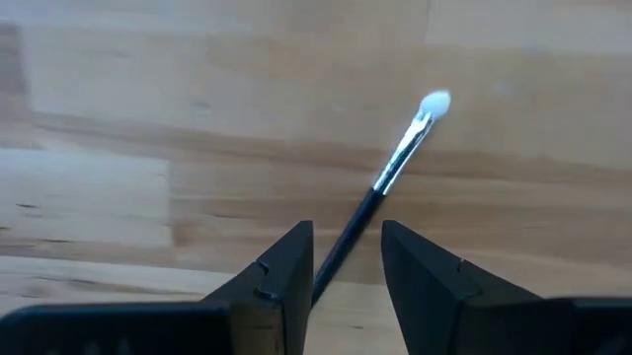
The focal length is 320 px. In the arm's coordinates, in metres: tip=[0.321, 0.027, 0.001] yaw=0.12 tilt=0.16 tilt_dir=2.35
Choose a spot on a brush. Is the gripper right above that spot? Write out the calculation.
Brush: pixel (394, 173)
Spot straight below the gripper: (353, 221)
Gap right in the image ~ 0.014 m
Gap up in the image ~ 0.018 m
Image right, in the arm's axes = (cos(yaw), sin(yaw)) = (cos(0.12), sin(0.12)) = (0.993, 0.120)
Image up, in the arm's axes = (-sin(yaw), cos(yaw)) = (-0.120, 0.993)
Move = gap right * image right + gap up * image up = 0.014 * (0.993, 0.120) + 0.018 * (-0.120, 0.993) = (0.012, 0.020) m
New position = tip + move = (0.321, 0.027) + (0.012, 0.020) = (0.333, 0.047) m
Length of the move = sqrt(0.012**2 + 0.020**2) = 0.023 m
Lined up (within 0.02 m)? 0.023 >= 0.02, so no
